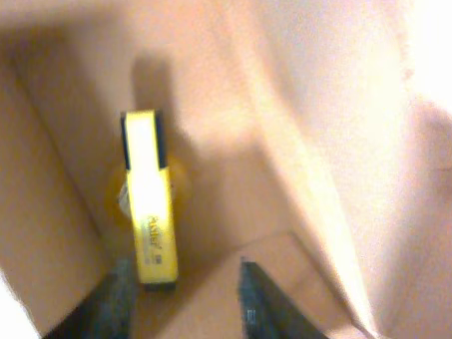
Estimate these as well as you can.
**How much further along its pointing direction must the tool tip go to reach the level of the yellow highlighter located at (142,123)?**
roughly 10.2 cm

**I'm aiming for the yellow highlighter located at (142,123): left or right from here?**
left

